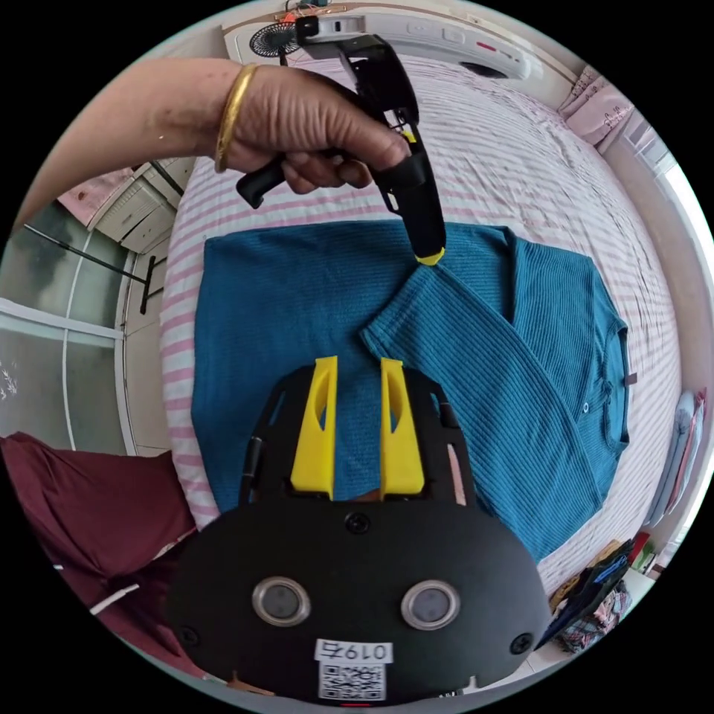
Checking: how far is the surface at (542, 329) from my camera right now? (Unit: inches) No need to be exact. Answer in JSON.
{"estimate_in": 8}
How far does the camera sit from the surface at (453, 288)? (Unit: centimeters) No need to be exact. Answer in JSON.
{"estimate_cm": 20}
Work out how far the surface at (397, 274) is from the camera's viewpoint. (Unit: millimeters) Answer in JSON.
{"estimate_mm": 211}
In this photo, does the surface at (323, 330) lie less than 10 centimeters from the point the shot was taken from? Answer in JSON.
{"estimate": false}
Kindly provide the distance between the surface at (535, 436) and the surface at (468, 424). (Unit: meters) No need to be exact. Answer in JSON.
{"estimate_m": 0.10}
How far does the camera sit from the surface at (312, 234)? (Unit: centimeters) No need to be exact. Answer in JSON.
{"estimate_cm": 22}
